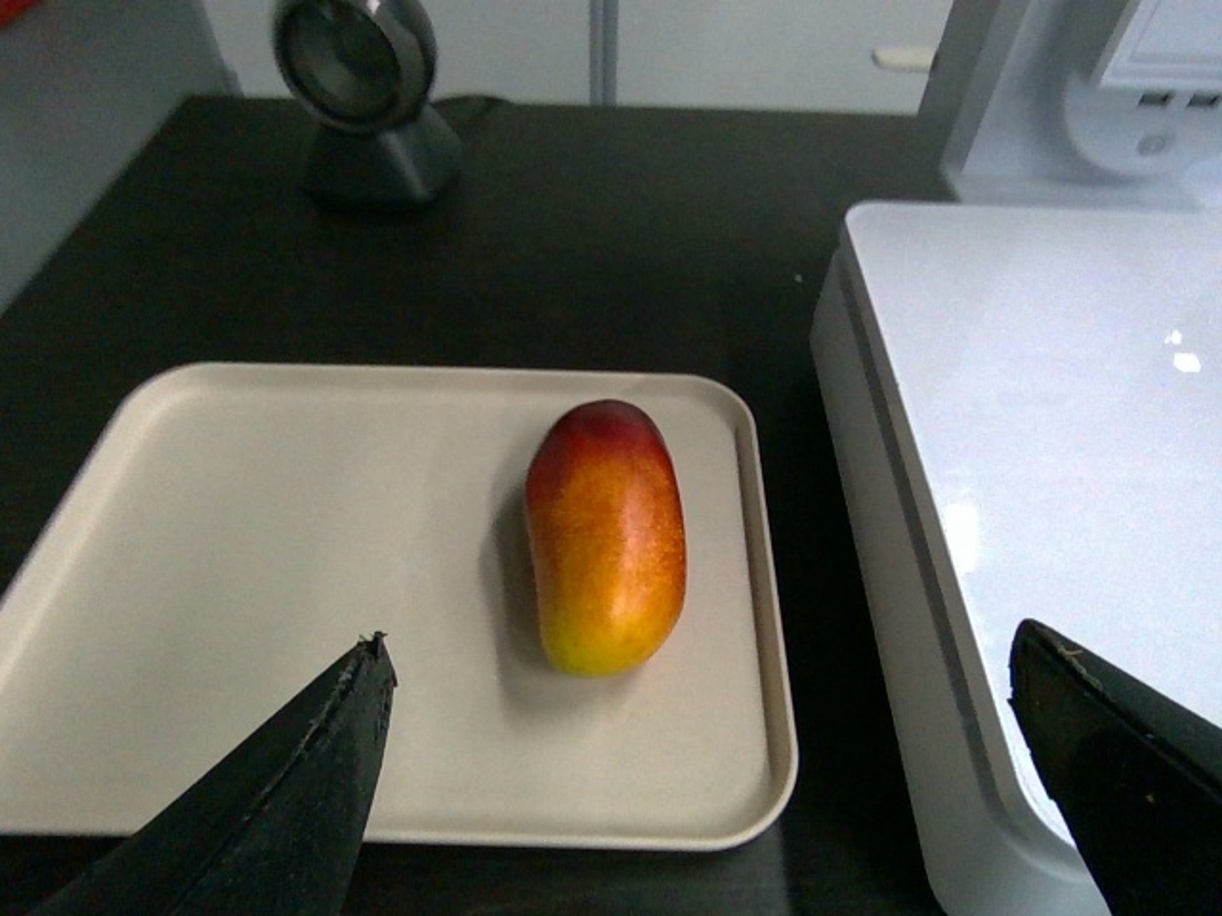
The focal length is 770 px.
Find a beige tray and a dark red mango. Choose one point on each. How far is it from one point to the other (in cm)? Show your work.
Beige tray: at (285, 556), depth ~ 32.2 cm
Dark red mango: at (604, 537), depth ~ 26.8 cm
Offset across the image ~ 13.6 cm
Depth offset = 32.2 - 26.8 = 5.4 cm
Total distance = sqrt(offset across the image**2 + depth offset**2) = sqrt(13.6**2 + 5.4**2) = 14.6 cm
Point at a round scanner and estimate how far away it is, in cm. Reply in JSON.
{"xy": [369, 88], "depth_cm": 45.0}
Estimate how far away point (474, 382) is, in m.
0.385
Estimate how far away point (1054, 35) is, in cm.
36.6
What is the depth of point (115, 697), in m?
0.281
